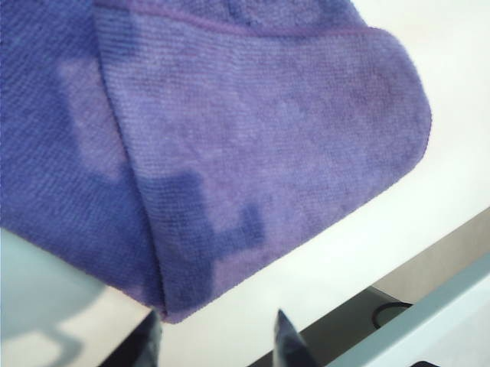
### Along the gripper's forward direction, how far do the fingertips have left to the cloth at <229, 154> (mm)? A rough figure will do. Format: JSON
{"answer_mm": 81}

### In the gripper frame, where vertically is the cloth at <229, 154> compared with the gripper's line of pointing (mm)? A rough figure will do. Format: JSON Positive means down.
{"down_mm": -15}

